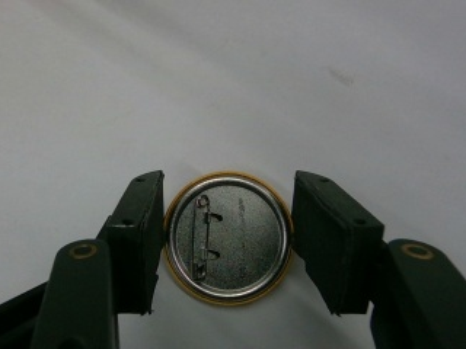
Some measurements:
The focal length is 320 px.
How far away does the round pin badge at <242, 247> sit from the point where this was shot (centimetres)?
9.0 cm, roughly.
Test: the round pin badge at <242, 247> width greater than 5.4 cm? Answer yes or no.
No
